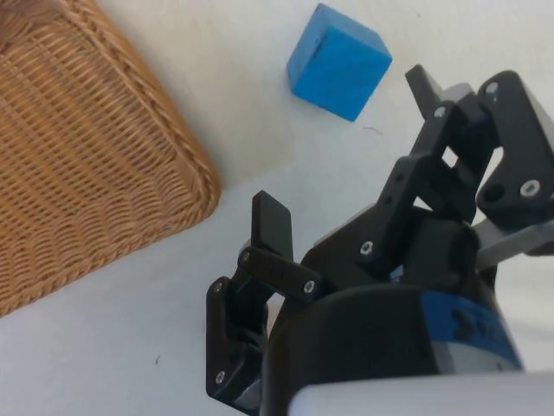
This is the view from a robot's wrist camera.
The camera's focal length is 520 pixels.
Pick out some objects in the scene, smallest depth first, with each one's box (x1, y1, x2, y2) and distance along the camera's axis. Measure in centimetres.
- blue cube: [287, 4, 392, 121]; 33.3 cm
- brown wicker basket: [0, 0, 220, 315]; 40.9 cm

